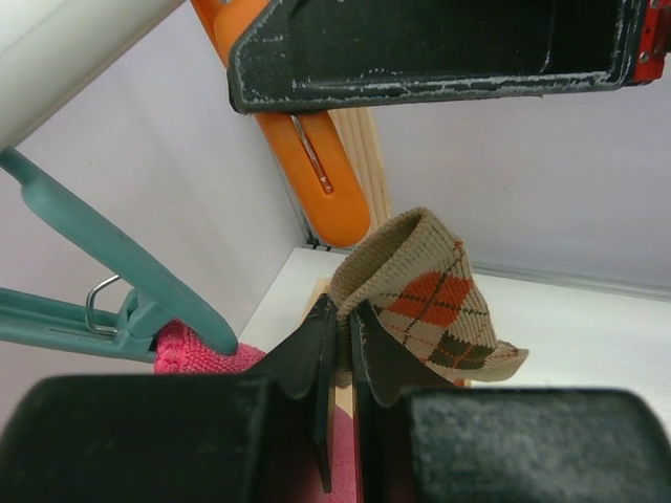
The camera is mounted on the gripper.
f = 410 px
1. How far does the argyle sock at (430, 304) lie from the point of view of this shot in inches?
5.5 inches from the camera.
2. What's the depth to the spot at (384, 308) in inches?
Close to 5.3 inches.
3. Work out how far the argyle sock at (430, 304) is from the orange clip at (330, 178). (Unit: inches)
Roughly 2.6 inches in a straight line.
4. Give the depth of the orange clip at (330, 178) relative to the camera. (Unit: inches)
That's 3.7 inches.
